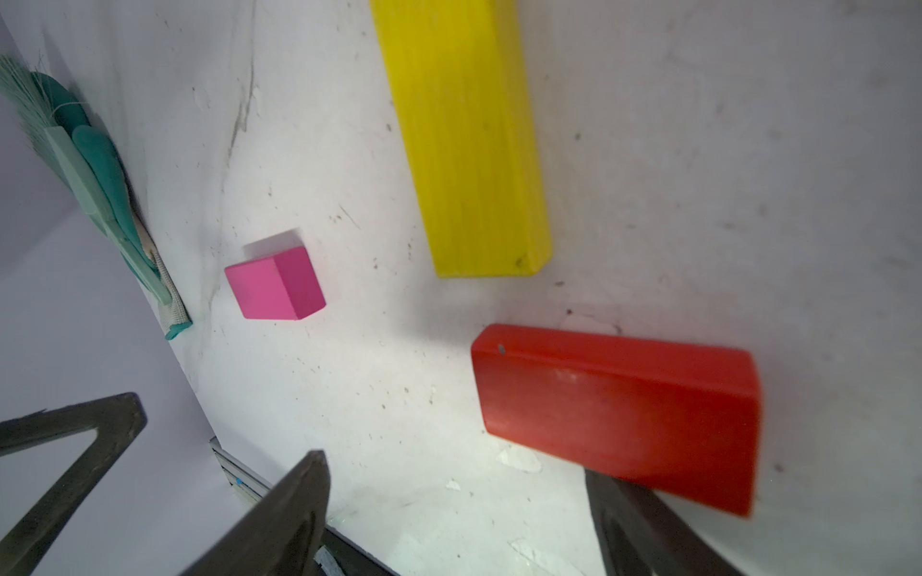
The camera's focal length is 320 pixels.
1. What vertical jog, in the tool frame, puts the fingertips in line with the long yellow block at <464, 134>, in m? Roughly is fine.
0.08 metres up
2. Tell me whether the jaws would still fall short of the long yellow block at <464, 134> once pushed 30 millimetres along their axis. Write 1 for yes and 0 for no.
0
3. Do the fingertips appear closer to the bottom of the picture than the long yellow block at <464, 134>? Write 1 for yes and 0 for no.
1
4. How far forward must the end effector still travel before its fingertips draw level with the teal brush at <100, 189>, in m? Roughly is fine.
around 0.20 metres
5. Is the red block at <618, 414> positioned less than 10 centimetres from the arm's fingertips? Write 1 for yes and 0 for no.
1
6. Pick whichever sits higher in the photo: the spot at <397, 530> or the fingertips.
the fingertips
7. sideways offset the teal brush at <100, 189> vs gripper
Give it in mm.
291 millimetres to the left
